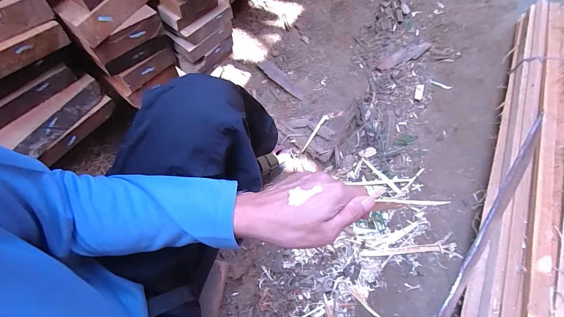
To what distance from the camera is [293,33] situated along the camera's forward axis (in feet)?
3.298

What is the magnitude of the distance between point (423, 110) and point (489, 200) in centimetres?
40.9

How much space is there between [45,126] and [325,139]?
0.663 metres

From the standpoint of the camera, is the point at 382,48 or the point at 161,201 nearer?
the point at 161,201

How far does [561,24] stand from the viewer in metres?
0.912

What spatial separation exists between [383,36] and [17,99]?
117.3 centimetres

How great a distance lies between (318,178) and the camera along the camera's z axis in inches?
12.00

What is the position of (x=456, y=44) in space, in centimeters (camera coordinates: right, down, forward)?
(70.0, -45.8, 115.6)

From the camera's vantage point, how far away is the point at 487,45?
1091mm

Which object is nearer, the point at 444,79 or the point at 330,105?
the point at 330,105

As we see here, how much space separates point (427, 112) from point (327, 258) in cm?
65.1

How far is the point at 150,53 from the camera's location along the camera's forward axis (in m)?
0.531

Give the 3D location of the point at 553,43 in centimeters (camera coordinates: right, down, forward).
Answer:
(82.7, -34.9, 88.6)

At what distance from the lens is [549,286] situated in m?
0.549

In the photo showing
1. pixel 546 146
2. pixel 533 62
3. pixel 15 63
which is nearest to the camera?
pixel 15 63

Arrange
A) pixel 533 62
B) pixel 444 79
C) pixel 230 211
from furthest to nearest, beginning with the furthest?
pixel 444 79 > pixel 533 62 > pixel 230 211

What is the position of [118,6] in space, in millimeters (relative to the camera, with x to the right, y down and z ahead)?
(-257, -239, 430)

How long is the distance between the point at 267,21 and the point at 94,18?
0.690m

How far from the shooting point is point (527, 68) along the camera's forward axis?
87.0cm

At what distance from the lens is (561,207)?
0.634 metres

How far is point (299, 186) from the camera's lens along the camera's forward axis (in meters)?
0.302

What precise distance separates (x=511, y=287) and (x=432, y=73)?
0.804 metres
